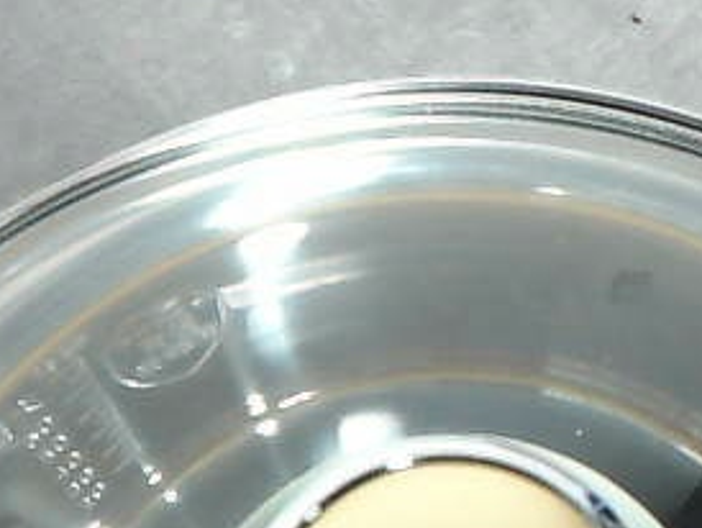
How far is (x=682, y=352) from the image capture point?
21.5 cm

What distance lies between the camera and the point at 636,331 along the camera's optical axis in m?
0.22

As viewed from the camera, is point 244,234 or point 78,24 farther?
point 78,24

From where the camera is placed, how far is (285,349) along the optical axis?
0.724 ft

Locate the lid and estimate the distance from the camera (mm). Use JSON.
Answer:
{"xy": [124, 439], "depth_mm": 217}

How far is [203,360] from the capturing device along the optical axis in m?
0.22

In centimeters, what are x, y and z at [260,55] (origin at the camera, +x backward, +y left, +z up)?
(-41.7, 3.1, 7.1)

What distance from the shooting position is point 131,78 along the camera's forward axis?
16.38 inches

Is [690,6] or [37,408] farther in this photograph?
[690,6]

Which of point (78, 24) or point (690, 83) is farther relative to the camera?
point (78, 24)

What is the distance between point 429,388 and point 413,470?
105 millimetres

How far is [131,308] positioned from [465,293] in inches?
2.40

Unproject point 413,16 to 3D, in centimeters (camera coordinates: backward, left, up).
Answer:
(-42.0, -2.3, 8.6)

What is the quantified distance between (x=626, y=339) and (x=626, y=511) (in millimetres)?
81

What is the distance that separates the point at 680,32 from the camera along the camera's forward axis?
1.336ft

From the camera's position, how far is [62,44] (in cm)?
42.6

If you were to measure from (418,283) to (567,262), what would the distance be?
2.8cm

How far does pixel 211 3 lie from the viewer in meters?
0.43
